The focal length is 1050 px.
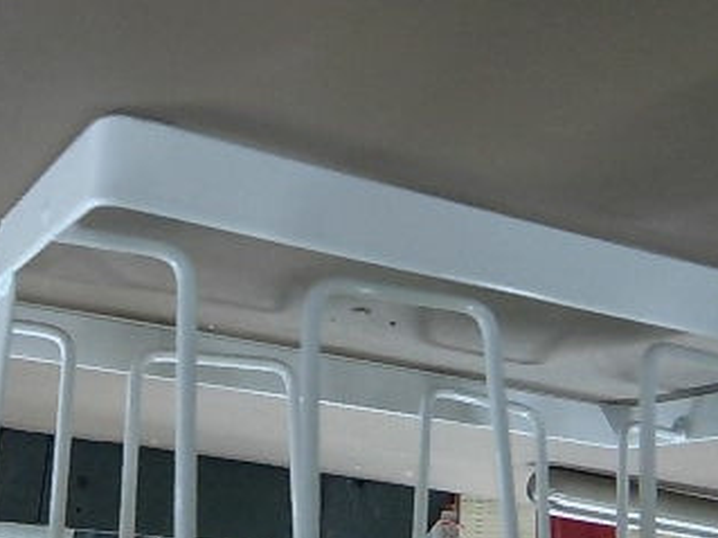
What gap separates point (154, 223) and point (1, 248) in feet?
0.11

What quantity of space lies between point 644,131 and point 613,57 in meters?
0.02

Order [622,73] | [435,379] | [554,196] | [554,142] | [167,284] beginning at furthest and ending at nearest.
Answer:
1. [435,379]
2. [167,284]
3. [554,196]
4. [554,142]
5. [622,73]

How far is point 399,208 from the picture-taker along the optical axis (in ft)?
0.58

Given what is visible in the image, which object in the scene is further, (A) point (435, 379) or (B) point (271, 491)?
(B) point (271, 491)

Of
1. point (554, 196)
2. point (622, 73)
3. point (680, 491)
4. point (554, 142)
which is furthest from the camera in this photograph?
point (680, 491)

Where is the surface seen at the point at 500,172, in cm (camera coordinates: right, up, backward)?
(2.3, 1.6, -17.1)

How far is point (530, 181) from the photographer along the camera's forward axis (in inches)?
6.89

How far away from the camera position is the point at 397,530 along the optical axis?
68.0 centimetres

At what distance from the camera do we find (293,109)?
0.499ft

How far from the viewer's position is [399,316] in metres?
0.26

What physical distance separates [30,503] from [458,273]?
414mm

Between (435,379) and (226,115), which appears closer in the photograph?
(226,115)

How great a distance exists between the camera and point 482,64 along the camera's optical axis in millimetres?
137

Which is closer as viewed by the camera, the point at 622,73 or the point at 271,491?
the point at 622,73

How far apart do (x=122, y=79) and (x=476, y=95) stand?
4.9 centimetres

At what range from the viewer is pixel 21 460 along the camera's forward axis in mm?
530

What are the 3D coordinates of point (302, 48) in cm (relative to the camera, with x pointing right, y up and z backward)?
(-0.7, 2.8, -13.5)

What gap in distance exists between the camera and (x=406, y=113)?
152mm

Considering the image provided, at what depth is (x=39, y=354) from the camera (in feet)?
0.87

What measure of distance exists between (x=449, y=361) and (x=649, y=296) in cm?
11.2

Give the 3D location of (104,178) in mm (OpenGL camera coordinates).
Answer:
(-37, 13, -150)

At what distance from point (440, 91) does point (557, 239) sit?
5.6 cm
